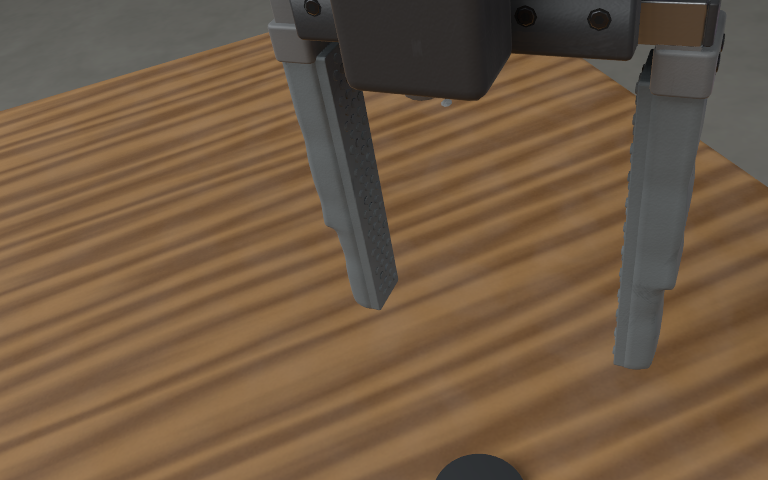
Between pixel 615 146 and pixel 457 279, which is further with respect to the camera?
pixel 615 146

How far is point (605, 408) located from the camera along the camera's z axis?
1.199 ft

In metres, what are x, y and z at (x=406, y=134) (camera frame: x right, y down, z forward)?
(0.018, -0.086, 0.588)

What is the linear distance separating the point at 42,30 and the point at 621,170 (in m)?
3.30

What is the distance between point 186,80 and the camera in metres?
0.72

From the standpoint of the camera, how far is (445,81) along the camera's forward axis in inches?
5.66

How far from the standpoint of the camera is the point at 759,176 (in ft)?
5.70

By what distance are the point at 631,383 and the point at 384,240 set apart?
194 millimetres

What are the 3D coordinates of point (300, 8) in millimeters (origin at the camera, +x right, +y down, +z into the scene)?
(-20, -56, 174)

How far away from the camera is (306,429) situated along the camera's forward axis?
383 mm

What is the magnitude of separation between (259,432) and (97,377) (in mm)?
118

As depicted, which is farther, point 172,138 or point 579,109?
point 172,138

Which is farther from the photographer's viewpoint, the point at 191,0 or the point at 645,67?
the point at 191,0

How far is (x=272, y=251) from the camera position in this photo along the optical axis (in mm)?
500

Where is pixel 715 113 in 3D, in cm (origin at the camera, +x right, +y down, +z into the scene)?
(90.4, -34.5, 196.1)

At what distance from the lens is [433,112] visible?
23.91 inches

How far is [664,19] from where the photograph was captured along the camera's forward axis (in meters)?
0.15

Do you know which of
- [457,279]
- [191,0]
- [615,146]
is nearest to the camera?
[457,279]

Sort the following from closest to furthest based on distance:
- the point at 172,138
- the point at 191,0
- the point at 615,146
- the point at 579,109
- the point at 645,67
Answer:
the point at 645,67 < the point at 615,146 < the point at 579,109 < the point at 172,138 < the point at 191,0

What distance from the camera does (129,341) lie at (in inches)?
17.85

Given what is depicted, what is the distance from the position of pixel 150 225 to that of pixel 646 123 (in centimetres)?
44.6

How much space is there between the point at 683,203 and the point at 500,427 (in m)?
0.22

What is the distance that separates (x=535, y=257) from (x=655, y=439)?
142 mm
